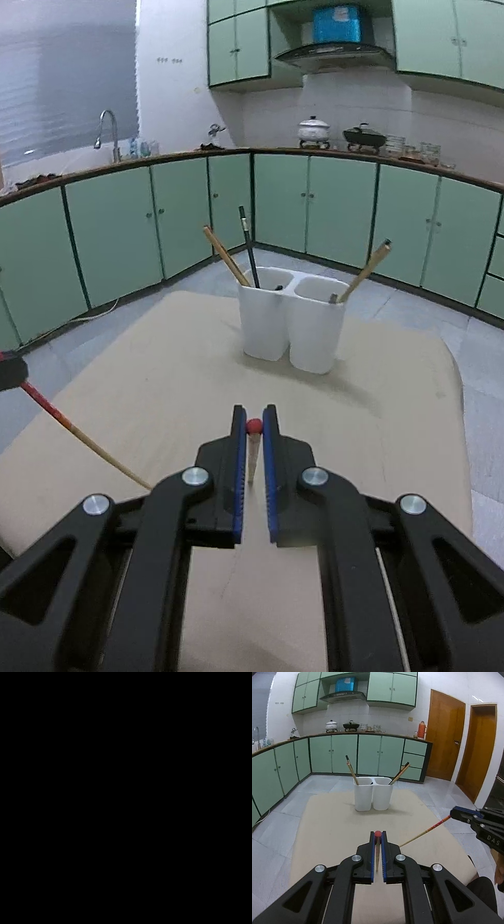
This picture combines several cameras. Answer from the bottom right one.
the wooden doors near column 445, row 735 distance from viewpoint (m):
1.99
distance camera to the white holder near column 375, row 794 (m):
0.46
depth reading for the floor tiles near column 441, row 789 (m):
2.01
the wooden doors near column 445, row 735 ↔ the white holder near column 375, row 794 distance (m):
2.49
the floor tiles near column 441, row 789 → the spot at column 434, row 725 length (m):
1.35
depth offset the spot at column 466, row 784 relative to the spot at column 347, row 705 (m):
0.33
